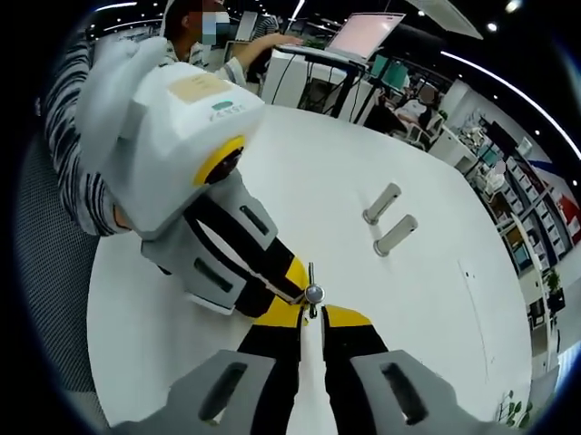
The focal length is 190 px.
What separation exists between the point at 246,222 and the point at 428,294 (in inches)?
10.09

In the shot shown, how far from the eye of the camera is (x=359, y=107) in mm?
1658

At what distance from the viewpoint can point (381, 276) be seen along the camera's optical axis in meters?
0.212

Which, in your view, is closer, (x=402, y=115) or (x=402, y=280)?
(x=402, y=280)

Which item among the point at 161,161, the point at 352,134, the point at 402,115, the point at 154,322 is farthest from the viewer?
the point at 402,115

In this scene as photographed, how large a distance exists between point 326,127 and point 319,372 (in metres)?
0.460

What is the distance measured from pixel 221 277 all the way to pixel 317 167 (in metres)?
0.246

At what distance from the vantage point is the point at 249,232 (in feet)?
0.410

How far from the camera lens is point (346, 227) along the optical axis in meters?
0.241

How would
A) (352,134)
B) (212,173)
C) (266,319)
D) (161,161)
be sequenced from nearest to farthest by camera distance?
(161,161) < (212,173) < (266,319) < (352,134)

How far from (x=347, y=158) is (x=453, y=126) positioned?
18.174 ft

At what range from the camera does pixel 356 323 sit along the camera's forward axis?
0.262ft

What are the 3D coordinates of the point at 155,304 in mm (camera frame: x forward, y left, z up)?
(123, 131, -75)

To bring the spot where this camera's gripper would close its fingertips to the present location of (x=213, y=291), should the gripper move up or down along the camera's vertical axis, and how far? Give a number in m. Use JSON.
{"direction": "up", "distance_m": 0.022}

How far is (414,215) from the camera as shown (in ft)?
1.024

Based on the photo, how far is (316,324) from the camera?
6.29 inches

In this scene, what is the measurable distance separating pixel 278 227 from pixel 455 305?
0.304m

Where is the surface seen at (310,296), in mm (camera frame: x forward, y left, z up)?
(114, -5, -47)

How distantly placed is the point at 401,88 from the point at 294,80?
97.5 centimetres

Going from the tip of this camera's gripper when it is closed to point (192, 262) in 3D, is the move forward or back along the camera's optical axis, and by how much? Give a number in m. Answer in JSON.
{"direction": "back", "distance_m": 0.035}

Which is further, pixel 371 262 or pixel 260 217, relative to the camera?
pixel 371 262

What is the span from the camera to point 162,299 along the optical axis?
0.421 feet

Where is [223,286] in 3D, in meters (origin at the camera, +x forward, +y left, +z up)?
(0.102, 0.046, -0.039)

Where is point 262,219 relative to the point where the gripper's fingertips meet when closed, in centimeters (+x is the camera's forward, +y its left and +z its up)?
(1.0, 3.2, 6.3)

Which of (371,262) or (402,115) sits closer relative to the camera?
(371,262)

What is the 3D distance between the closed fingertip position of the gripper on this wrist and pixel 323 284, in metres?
0.065

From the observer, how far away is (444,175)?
54.3 cm
